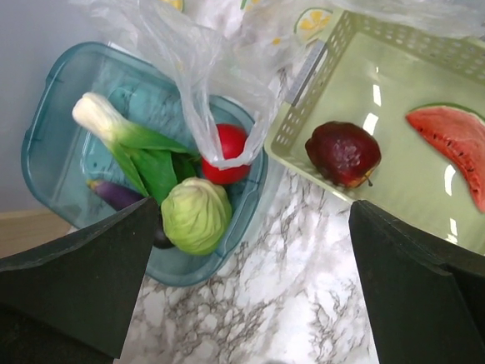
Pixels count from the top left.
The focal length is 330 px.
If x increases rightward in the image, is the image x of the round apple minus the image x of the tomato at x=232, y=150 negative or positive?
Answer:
positive
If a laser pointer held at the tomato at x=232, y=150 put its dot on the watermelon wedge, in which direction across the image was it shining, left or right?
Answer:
right
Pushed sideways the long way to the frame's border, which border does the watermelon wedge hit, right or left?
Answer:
left
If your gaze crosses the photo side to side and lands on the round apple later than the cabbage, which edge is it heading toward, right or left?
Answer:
right
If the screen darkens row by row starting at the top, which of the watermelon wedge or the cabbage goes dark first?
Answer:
the watermelon wedge
